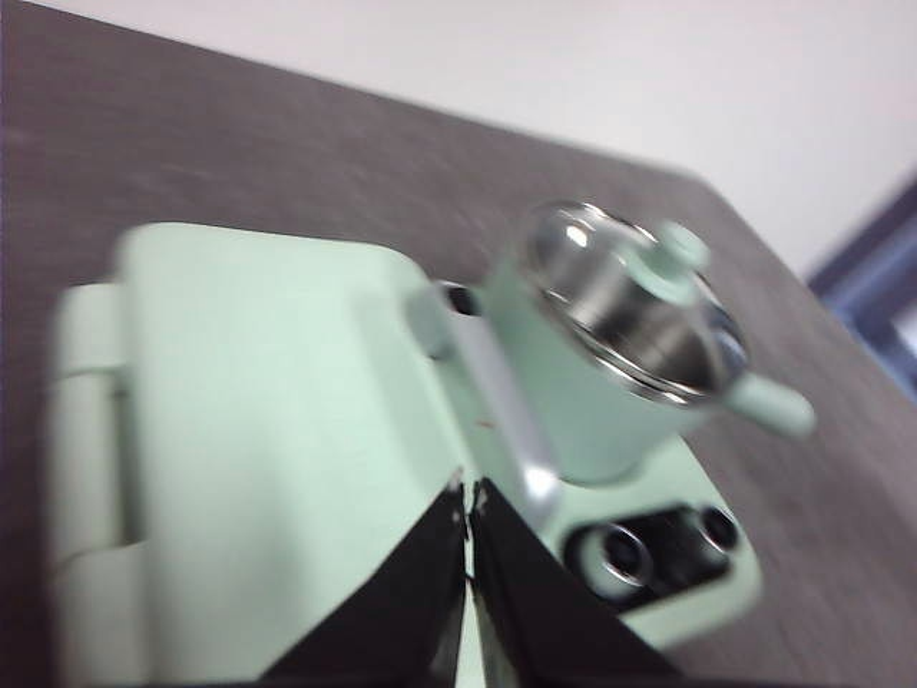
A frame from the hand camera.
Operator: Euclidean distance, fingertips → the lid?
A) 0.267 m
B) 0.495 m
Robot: A) 0.267 m
